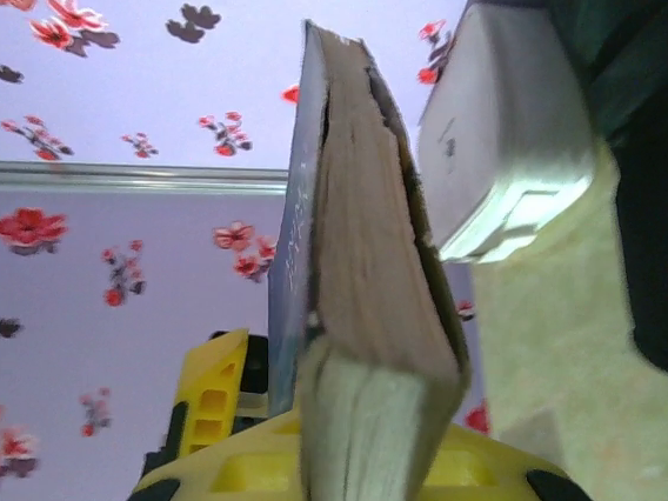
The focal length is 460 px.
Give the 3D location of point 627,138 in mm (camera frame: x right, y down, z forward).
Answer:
(195, -75, 297)

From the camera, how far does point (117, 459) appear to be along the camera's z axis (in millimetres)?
666

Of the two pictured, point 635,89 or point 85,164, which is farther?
point 85,164

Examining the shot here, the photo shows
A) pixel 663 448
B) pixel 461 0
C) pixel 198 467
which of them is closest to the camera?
pixel 198 467

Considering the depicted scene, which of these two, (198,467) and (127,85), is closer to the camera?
(198,467)

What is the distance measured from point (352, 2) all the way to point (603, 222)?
1.131ft

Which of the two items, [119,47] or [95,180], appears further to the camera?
[95,180]

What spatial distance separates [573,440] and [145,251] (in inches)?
26.44

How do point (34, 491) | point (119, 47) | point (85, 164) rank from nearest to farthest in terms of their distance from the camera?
point (119, 47), point (34, 491), point (85, 164)

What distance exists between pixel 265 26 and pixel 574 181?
0.378m

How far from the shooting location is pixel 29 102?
64.4 centimetres

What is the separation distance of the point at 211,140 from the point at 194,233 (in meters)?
0.165

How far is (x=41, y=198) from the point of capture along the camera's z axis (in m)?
0.791

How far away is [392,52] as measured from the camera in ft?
1.845

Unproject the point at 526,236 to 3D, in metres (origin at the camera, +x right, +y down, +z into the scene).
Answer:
(0.205, -0.014, 0.483)

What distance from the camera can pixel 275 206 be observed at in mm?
827

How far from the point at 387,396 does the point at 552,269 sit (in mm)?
493

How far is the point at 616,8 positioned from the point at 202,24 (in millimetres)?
432

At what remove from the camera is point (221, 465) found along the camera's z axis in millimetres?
69

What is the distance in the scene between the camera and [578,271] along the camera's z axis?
436mm

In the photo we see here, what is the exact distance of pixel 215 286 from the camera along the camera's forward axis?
767 mm

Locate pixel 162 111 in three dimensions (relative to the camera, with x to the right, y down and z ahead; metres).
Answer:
(-0.249, -0.203, 0.666)

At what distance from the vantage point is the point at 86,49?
0.558 metres
